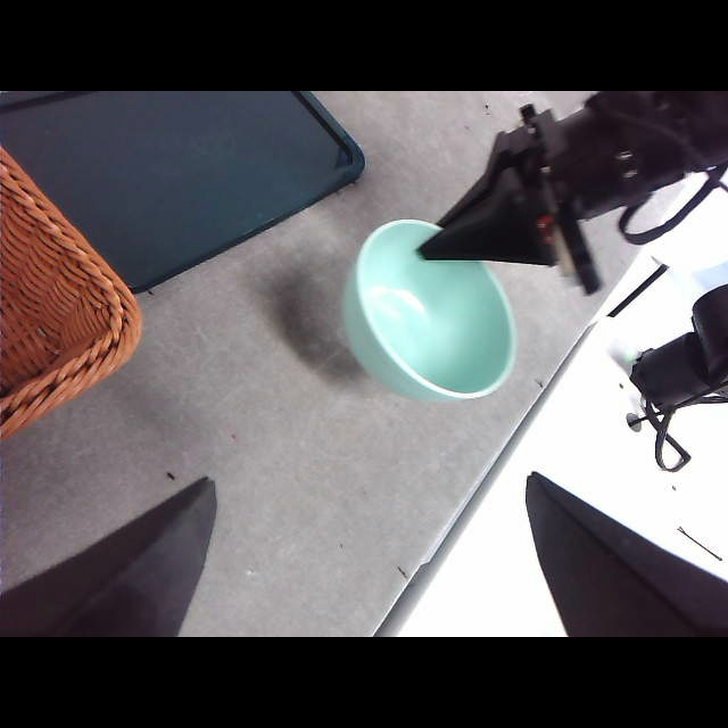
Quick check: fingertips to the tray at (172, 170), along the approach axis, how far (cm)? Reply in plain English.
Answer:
To be level with the tray at (172, 170), the gripper must still advance 30 centimetres.
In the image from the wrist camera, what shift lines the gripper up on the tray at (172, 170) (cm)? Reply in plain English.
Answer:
Before approaching the tray at (172, 170), the arm must first move 15 centimetres to the left and 7 centimetres up.
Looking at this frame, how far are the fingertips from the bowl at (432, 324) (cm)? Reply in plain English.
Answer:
From the end effector fingertips to the bowl at (432, 324) it is 27 centimetres.
